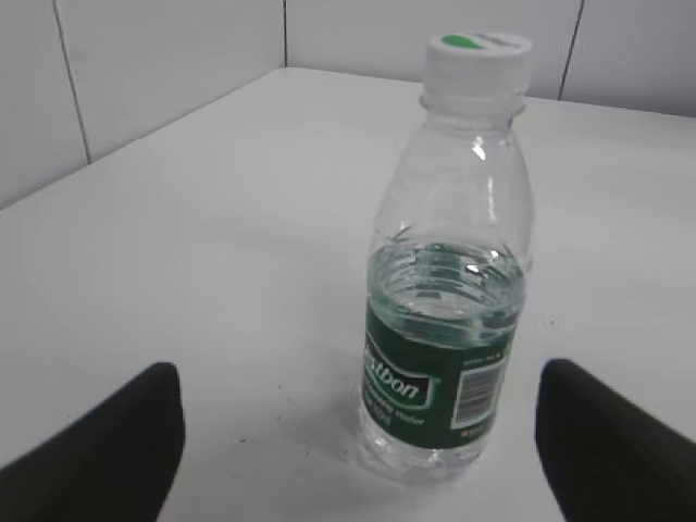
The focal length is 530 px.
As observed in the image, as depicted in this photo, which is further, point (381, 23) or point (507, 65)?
point (381, 23)

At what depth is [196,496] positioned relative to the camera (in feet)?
0.803

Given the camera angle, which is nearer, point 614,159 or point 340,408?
point 340,408

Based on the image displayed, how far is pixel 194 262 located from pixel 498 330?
0.255m

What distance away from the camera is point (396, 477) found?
0.258 meters

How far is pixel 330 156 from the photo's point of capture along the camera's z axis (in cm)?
57.3

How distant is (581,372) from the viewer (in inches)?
4.22

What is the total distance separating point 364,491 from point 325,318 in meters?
0.124

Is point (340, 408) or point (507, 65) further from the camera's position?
point (340, 408)

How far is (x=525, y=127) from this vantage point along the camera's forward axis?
26.31 inches

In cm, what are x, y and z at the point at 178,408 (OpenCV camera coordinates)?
(-3.7, 3.5, 11.5)

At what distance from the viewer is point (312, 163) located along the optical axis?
555 millimetres

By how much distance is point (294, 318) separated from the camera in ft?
1.153

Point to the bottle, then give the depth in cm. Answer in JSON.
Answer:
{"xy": [451, 315], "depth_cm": 21.3}

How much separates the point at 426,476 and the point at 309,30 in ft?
2.511

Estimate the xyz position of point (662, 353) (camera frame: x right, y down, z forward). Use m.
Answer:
(0.193, 0.067, 0.335)

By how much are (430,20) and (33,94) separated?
1.836 ft

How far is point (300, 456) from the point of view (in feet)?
0.871
